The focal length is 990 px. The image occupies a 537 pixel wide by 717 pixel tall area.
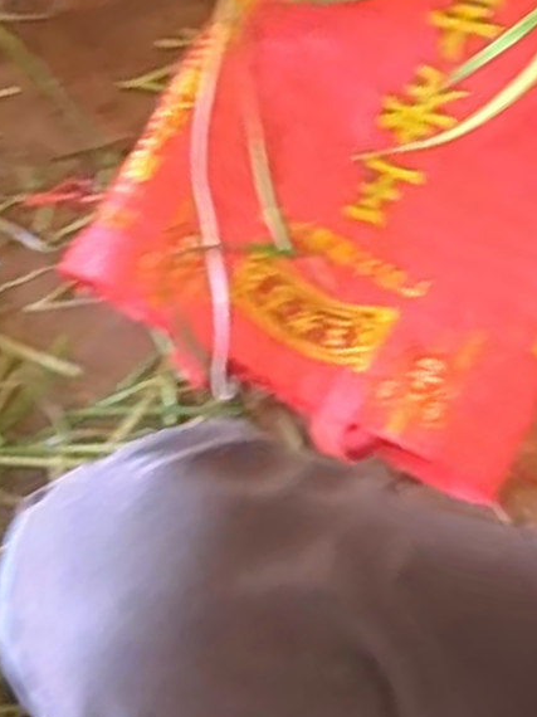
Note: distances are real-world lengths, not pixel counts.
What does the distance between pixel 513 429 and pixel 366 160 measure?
230mm

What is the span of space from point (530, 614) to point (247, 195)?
1.603 feet

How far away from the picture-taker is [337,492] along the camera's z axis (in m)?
0.316

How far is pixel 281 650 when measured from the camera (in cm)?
25.9

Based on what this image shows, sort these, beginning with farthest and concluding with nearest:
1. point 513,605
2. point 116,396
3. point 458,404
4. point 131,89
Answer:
1. point 131,89
2. point 116,396
3. point 458,404
4. point 513,605

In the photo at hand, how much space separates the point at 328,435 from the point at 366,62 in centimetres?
28.5

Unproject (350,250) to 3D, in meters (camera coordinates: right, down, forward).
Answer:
(0.060, -0.079, 0.741)

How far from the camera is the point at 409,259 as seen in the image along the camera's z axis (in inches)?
29.06

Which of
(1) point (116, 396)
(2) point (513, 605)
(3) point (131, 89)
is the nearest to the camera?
(2) point (513, 605)

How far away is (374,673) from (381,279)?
491mm

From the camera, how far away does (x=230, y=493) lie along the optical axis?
27.5 cm

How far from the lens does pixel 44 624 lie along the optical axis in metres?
0.275

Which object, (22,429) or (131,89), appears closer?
(22,429)

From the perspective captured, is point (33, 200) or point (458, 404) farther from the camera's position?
point (33, 200)

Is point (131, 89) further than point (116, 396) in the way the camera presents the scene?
Yes

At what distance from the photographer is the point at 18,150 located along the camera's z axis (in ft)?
2.678

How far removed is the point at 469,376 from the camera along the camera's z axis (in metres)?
0.697

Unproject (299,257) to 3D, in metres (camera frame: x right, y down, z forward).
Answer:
(0.023, -0.075, 0.736)

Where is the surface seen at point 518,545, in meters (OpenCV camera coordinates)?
(0.083, 0.062, 0.333)

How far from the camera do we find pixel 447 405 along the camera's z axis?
2.274 feet

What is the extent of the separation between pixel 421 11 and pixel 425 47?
0.026m

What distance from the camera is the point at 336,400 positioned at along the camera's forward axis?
71.4cm

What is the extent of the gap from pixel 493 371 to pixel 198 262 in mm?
225
